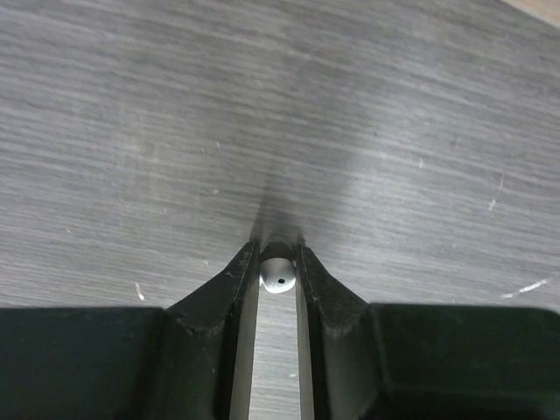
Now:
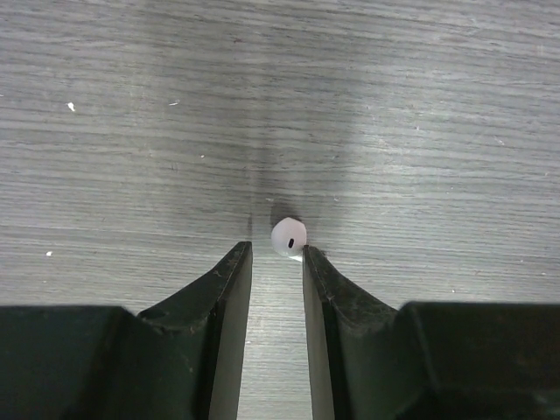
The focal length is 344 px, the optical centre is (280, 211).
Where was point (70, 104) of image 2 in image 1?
hidden
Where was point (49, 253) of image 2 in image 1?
out of view
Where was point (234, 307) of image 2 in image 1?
on the gripper
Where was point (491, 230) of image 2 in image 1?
out of view
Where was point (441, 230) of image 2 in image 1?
out of view
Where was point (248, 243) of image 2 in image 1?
on the gripper
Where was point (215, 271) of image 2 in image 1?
on the gripper
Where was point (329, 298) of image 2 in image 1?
on the gripper
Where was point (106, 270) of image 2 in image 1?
out of view
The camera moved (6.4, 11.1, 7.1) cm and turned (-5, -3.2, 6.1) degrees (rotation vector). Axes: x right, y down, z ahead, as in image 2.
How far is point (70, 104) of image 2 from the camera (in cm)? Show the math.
Match in image 1: hidden, so can't triangulate
Estimated depth ≈ 12.3 cm
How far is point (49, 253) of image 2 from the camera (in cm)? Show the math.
Match in image 1: out of view, so can't triangulate
Estimated depth ≈ 15.6 cm
